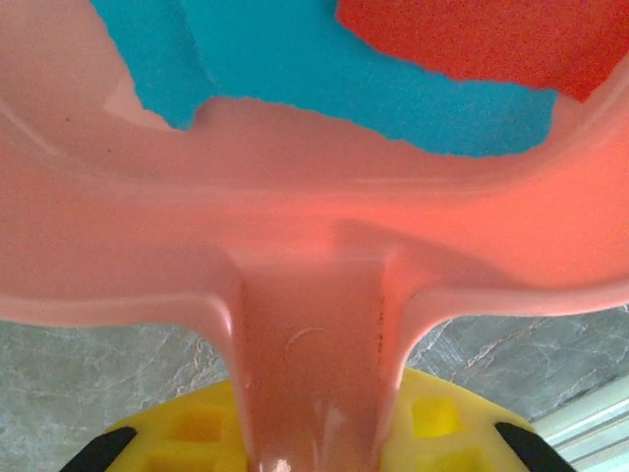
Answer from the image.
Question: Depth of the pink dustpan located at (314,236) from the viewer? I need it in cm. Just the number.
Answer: 6.4

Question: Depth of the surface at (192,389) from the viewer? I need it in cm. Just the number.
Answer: 14.1

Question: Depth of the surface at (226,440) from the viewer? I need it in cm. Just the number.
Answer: 6.4

